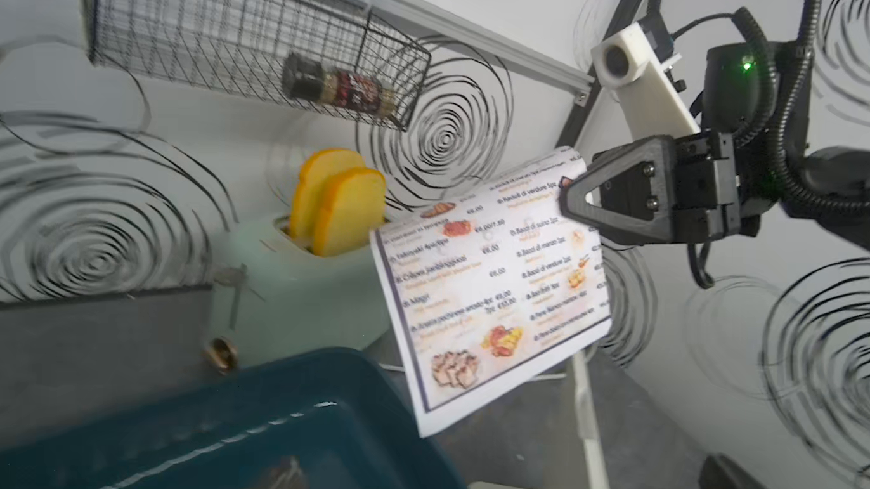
> how far ahead of the gripper tips is the thin white laminated menu sheet located at <492, 271> along its axis
(A) 3 inches
(B) 6 inches
B
